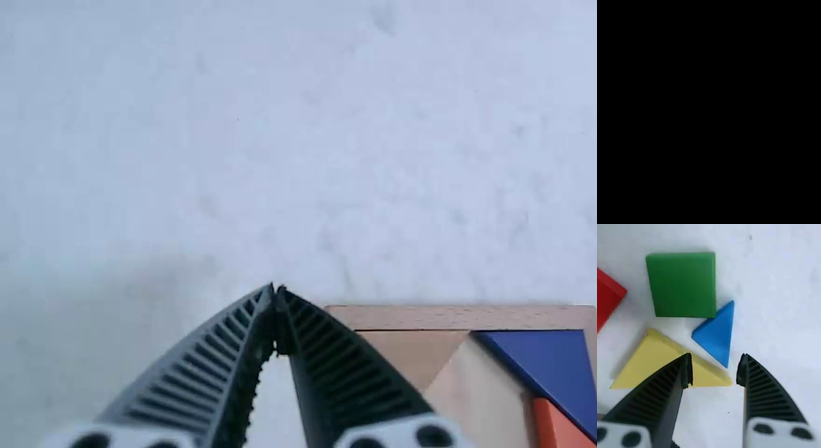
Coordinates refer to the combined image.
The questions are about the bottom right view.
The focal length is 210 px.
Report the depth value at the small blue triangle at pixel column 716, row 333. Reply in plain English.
I'd estimate 0.130 m.
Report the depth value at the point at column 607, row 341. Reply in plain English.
I'd estimate 0.157 m.
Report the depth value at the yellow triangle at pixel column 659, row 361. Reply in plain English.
I'd estimate 0.147 m.
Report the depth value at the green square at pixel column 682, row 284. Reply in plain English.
I'd estimate 0.115 m.
